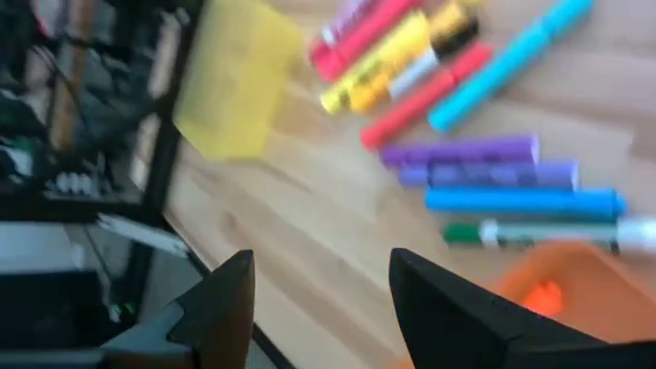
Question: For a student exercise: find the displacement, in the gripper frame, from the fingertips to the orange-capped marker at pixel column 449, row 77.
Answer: Right by 4.3 inches; up by 1.8 inches; forward by 8.3 inches.

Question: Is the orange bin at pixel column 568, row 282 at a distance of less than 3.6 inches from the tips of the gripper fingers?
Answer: No.

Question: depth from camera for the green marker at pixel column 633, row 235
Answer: Approx. 8.1 inches.

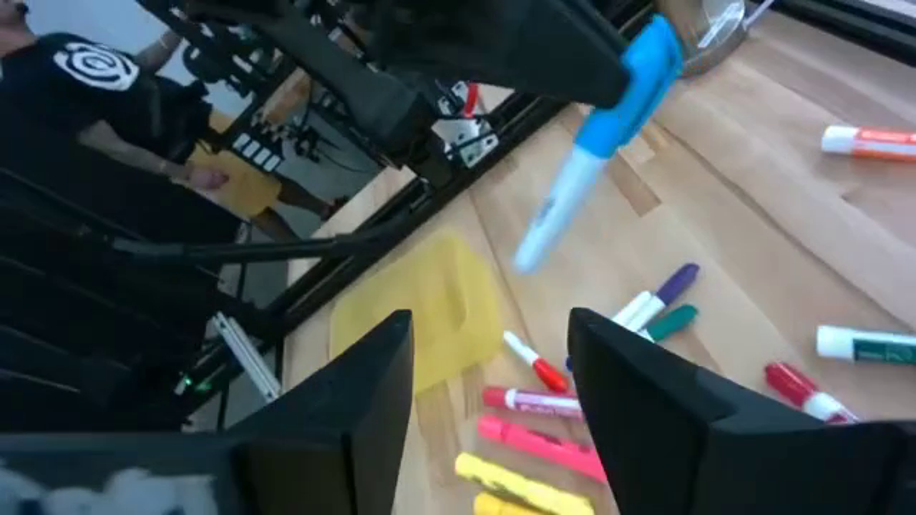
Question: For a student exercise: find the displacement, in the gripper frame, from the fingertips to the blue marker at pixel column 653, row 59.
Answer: Right by 1.6 inches; up by 2.4 inches; forward by 1.4 inches.

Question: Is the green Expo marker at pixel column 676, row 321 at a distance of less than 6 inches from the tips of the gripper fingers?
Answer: No.

